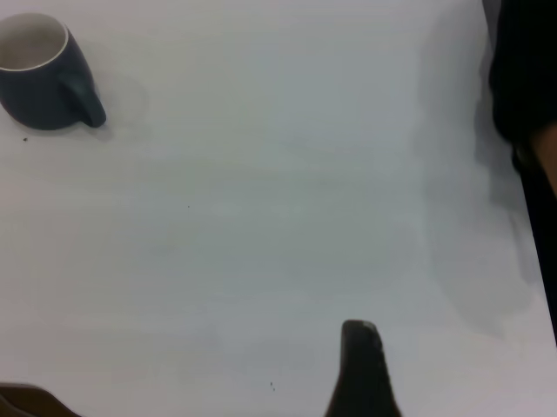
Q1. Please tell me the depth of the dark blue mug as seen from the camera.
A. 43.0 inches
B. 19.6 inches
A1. B. 19.6 inches

